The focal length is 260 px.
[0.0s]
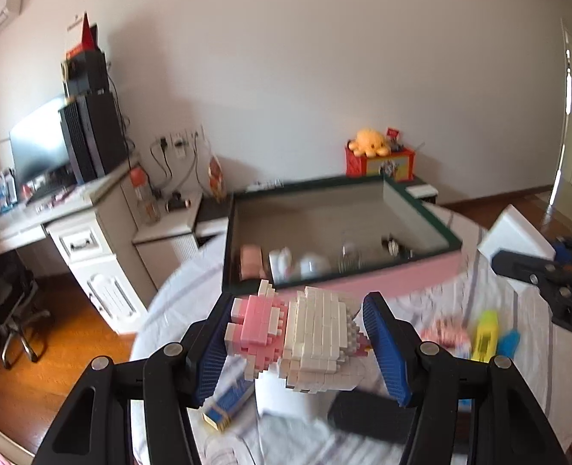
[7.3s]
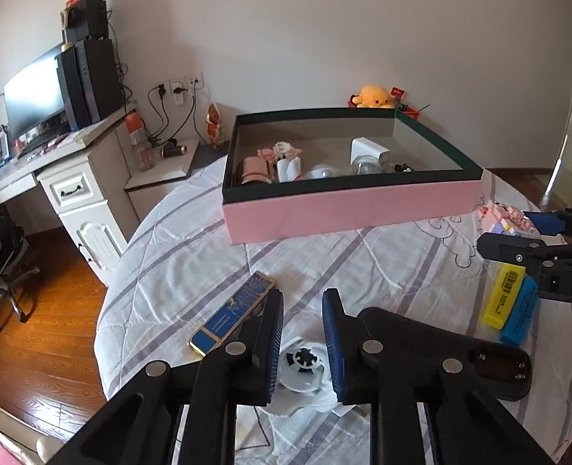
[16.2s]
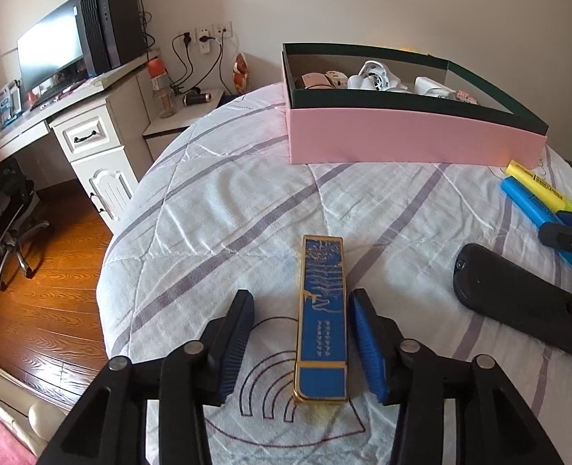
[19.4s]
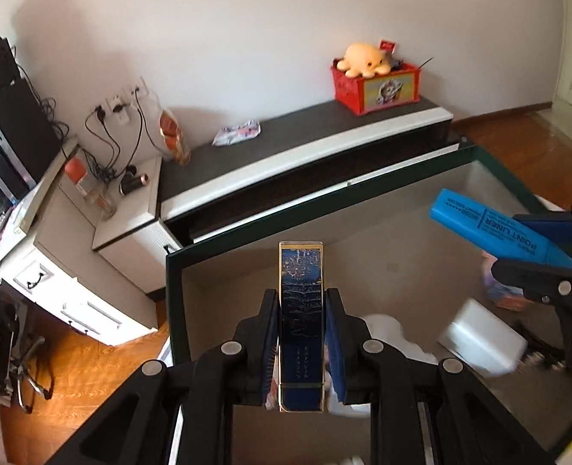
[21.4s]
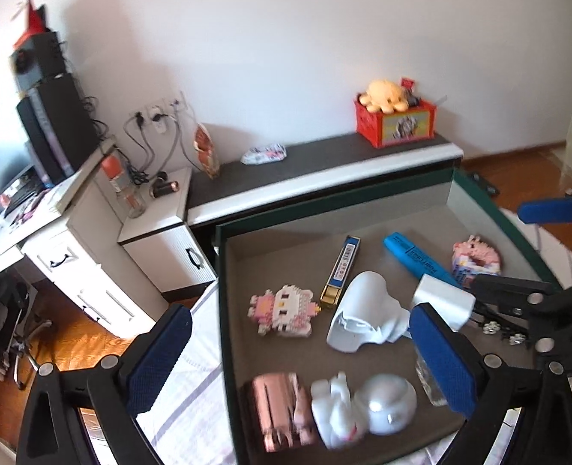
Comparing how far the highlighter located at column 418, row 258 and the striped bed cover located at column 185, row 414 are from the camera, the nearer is the striped bed cover.
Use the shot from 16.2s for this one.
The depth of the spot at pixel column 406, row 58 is 317 millimeters.
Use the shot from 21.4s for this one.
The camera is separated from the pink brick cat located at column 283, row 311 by 211 millimeters.
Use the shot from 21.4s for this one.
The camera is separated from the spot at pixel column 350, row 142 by 1113 millimeters.
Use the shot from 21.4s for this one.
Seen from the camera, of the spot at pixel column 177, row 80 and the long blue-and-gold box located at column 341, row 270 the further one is the spot at pixel column 177, row 80.
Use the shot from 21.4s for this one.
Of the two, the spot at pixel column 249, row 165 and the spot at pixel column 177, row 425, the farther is the spot at pixel column 249, row 165.
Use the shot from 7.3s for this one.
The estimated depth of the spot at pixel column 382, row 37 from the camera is 1046 millimeters.
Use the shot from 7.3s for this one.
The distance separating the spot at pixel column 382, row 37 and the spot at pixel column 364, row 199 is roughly 1353 millimeters.
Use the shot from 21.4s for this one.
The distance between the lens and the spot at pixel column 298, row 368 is 197 millimeters.
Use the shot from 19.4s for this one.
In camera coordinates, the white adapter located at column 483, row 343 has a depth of 107 millimeters.
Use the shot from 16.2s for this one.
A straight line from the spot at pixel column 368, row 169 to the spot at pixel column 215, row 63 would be 1221 millimeters long.
